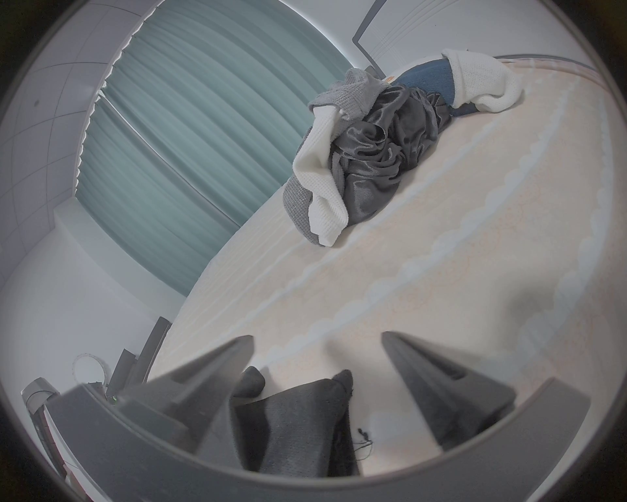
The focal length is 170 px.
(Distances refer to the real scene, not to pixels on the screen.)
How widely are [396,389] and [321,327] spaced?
7.4 cm

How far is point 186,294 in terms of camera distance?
7.178ft

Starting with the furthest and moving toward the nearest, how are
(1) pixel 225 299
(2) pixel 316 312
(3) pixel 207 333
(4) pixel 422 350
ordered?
1. (1) pixel 225 299
2. (3) pixel 207 333
3. (2) pixel 316 312
4. (4) pixel 422 350

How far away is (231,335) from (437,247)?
0.906 feet

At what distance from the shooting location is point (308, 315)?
149mm

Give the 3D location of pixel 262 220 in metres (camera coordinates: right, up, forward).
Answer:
(-0.210, 0.128, 0.683)

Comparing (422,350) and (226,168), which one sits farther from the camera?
(226,168)

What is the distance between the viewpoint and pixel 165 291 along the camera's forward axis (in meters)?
1.94

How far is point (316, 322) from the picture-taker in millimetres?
137

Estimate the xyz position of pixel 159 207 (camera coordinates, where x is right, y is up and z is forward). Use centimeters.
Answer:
(-166.7, 48.0, 141.1)

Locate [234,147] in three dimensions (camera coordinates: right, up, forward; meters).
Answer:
(-0.655, 0.869, 1.208)

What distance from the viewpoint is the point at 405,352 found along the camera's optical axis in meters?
0.07

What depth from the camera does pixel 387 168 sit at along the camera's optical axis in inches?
5.83

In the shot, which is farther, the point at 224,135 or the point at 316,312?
the point at 224,135

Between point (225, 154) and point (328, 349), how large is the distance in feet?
5.33

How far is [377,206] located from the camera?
0.17m

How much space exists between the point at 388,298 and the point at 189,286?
2725 mm

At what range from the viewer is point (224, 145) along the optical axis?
3.883ft

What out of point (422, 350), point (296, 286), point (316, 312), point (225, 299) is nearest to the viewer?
point (422, 350)

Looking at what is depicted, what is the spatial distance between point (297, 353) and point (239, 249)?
572mm

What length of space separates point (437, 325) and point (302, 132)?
149.4 centimetres

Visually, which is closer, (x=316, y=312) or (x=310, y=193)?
(x=316, y=312)

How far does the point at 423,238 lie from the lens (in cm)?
11.5
